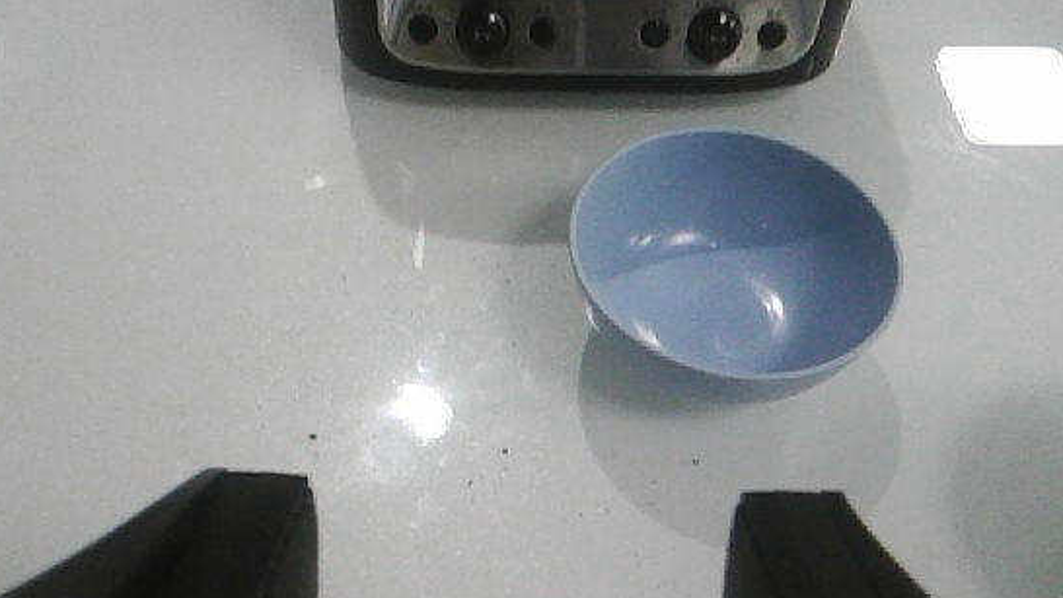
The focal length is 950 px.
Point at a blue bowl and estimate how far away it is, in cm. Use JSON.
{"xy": [723, 248], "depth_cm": 44.5}
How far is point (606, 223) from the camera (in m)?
0.420
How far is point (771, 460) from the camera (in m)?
0.392
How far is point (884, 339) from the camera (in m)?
0.431
